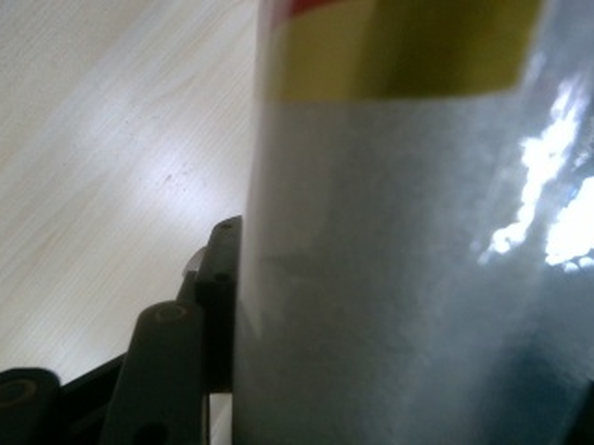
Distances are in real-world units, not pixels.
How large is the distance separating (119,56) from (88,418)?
0.687 feet

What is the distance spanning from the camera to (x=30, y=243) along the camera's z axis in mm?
234

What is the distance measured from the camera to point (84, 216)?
269 mm

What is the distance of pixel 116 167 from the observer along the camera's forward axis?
27.2 cm

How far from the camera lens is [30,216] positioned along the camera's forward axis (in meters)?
0.221

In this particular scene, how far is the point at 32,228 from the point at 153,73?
12.1cm

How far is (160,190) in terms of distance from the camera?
0.346 metres

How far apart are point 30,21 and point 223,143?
240mm

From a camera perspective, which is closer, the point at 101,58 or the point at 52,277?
the point at 101,58

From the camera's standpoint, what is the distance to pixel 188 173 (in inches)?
14.46

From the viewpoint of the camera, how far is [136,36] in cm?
22.0

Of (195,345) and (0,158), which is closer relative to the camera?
(195,345)

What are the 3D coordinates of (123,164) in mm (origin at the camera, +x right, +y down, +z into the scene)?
(-123, -41, 277)

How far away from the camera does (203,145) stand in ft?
1.213

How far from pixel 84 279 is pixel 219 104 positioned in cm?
18.8

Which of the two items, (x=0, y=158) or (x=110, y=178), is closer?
(x=0, y=158)

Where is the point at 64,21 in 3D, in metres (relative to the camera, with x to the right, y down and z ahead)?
(-0.105, -0.091, 0.174)
